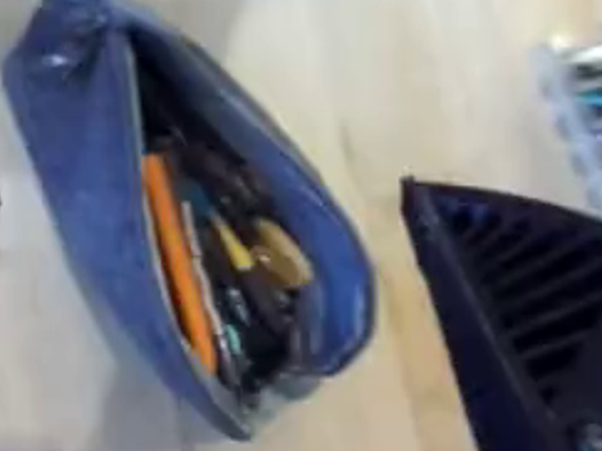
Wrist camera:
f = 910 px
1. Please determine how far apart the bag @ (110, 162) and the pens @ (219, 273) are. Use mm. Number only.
89
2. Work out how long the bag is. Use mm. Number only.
228
